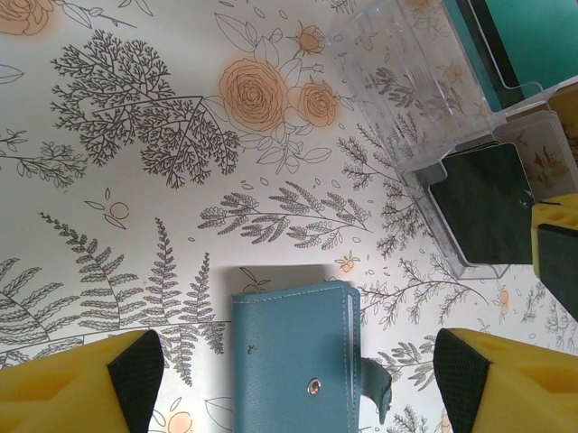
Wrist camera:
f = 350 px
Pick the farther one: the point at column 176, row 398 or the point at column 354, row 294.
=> point at column 354, row 294
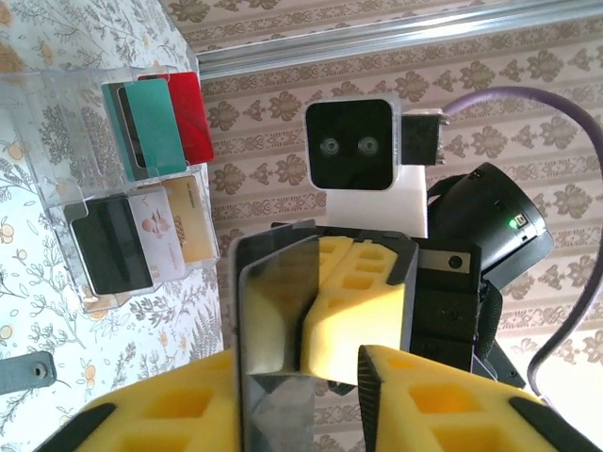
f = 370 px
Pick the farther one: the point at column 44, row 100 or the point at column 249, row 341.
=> point at column 44, row 100
